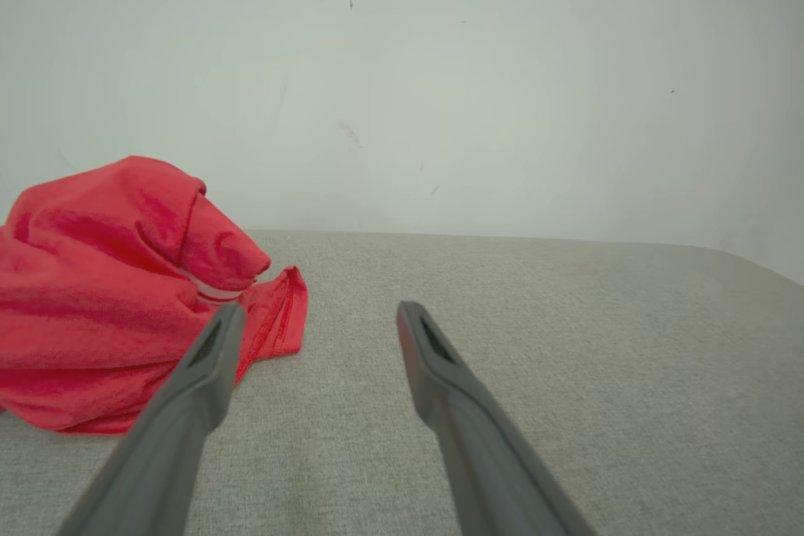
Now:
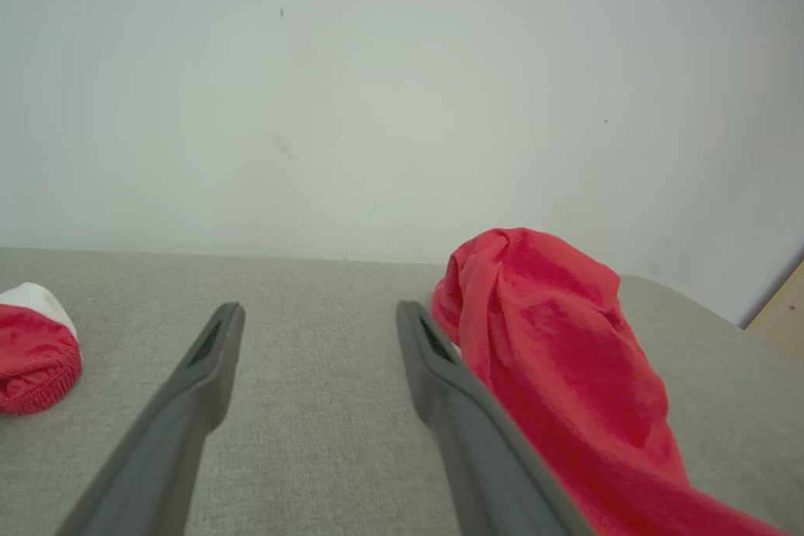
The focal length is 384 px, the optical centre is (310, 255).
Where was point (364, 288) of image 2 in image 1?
[443, 249]
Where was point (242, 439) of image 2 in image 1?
[359, 360]
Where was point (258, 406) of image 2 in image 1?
[367, 337]
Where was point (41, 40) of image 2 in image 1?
[139, 36]
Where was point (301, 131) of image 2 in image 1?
[369, 109]
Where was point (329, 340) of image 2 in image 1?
[419, 289]
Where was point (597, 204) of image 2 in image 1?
[670, 175]
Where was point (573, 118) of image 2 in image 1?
[643, 85]
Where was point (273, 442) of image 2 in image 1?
[385, 363]
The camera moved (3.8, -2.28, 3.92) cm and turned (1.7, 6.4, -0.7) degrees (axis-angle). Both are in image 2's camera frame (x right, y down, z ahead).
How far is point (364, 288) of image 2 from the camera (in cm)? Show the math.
Match in image 1: (443, 249)
Lens distortion: small
Corrected for the turn = (443, 249) rotated by (-1.7, -6.4, 0.7) degrees = (397, 262)
Shift in x = 397 - 364 = 33 px
Pixels from centre = 397 - 310 = 87 px
Depth = (focal length × move right - pixels from centre × move ahead) / shift = (384 × 3.8 - 87 × 3.92) / 33 = (1459.2 - 341.04) / 33 = 1118.16 / 33 = 33.9 cm
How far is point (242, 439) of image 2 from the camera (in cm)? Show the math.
Match in image 1: (359, 360)
Lens distortion: small
Corrected for the turn = (359, 360) rotated by (-1.7, -6.4, 0.7) degrees = (315, 372)
Shift in x = 315 - 242 = 73 px
Pixels from centre = 315 - 310 = 5 px
Depth = (focal length × move right - pixels from centre × move ahead) / shift = (384 × 3.8 - 5 × 3.92) / 73 = (1459.2 - 19.6) / 73 = 1439.6 / 73 = 19.7 cm
